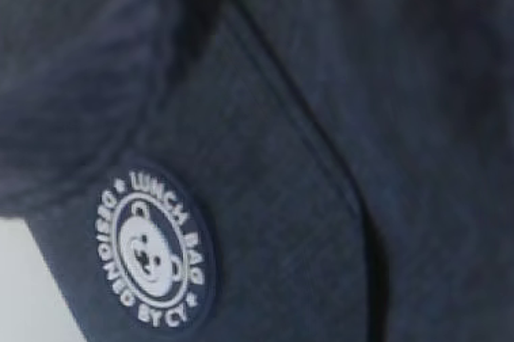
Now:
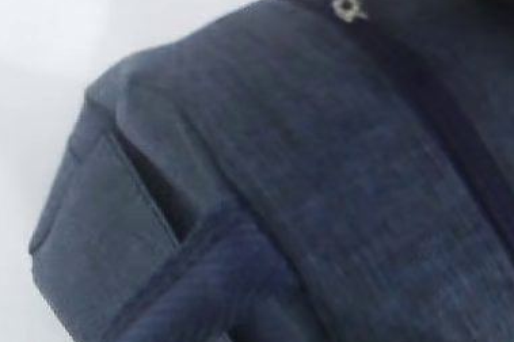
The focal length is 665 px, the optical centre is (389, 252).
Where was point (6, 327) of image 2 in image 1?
out of view
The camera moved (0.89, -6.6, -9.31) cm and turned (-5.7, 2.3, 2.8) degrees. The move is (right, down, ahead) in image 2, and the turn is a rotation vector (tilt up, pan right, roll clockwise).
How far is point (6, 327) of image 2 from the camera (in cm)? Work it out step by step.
In image 1: out of view, so can't triangulate
Estimated depth ≈ 27.8 cm
